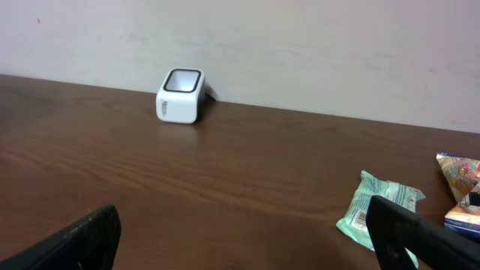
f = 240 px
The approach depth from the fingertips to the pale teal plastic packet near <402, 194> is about 16.7 centimetres.
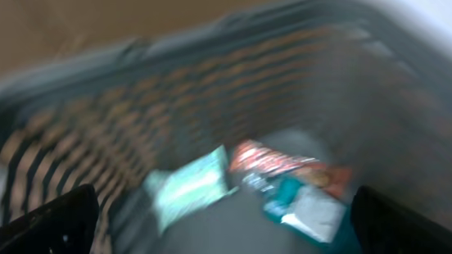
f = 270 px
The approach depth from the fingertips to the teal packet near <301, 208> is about 19.5 centimetres.
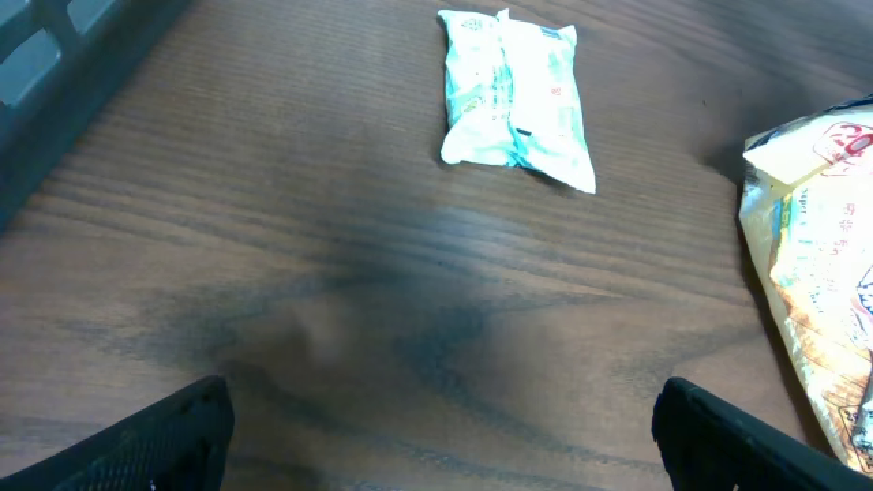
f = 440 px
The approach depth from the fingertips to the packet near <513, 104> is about 17.5 centimetres.
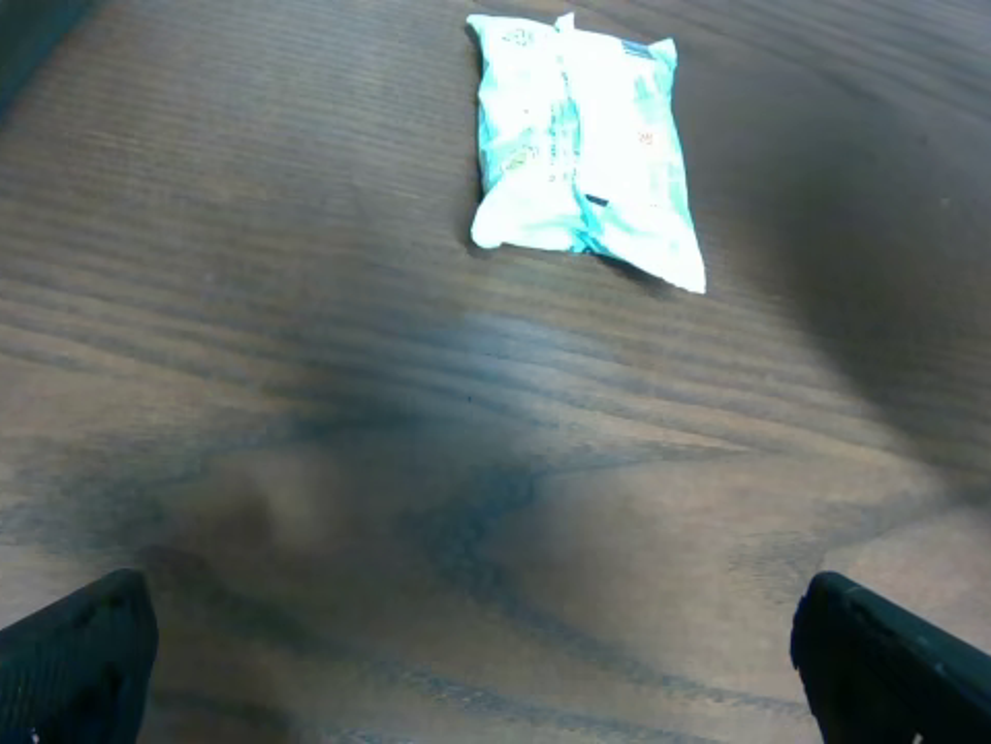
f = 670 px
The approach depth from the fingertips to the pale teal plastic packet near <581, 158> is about 17.5 centimetres.
